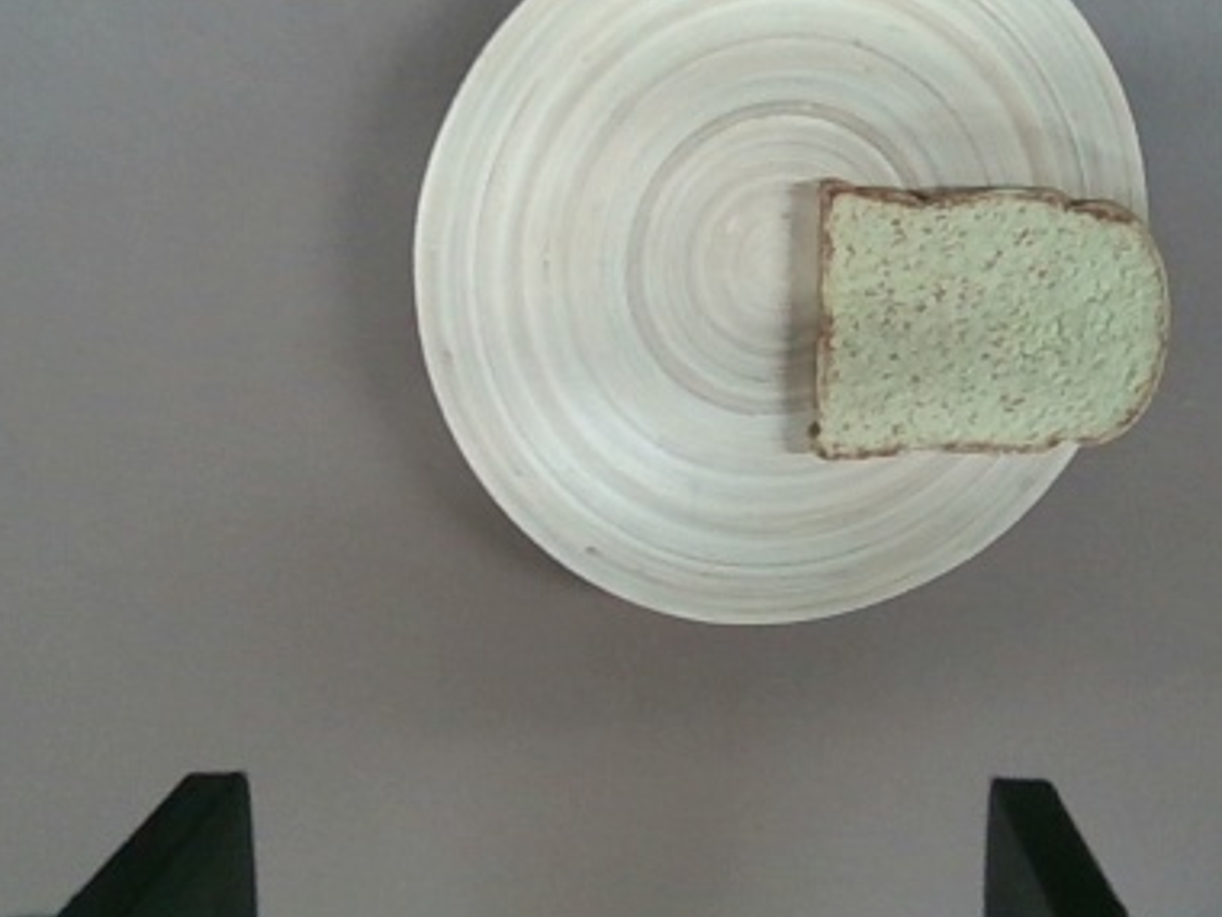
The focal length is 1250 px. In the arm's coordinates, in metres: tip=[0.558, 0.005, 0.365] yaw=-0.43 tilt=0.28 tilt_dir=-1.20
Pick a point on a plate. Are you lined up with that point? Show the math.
Plate: at (770, 37)
Where the gripper would land: (489, 305)
Offset right in the image ≈ 0.116 m
Offset up in the image ≈ 0.097 m
Image right, in the arm's axes = (cos(yaw), sin(yaw)) = (cos(-0.43), sin(-0.43)) = (0.909, -0.417)
Image up, in the arm's axes = (-sin(yaw), cos(yaw)) = (0.417, 0.909)
Move = offset right × image right + offset up × image up = 0.116 × (0.909, -0.417) + 0.097 × (0.417, 0.909) = (0.146, 0.040) m
Goal = tip + move = (0.558, 0.005) + (0.146, 0.040) = (0.704, 0.045) m
Distance to move = √(0.146² + 0.040²) = 0.151 m
Lined up (within 0.02 m)? 0.151 ≥ 0.02, so no
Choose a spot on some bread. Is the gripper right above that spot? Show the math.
Bread: at (992, 320)
Where the gripper would land: (489, 305)
Offset right in the image ≈ 0.204 m
Offset up in the image ≈ -0.018 m
Image right, in the arm's axes = (cos(yaw), sin(yaw)) = (cos(-0.43), sin(-0.43)) = (0.909, -0.417)
Image up, in the arm's axes = (-sin(yaw), cos(yaw)) = (0.417, 0.909)
Move = offset right × image right + offset up × image up = 0.204 × (0.909, -0.417) + (-0.018) × (0.417, 0.909) = (0.178, -0.101) m
Goal = tip + move = (0.558, 0.005) + (0.178, -0.101) = (0.736, -0.096) m
Distance to move = √(0.178² + (-0.101)²) = 0.205 m
Lined up (within 0.02 m)? 0.205 ≥ 0.02, so no
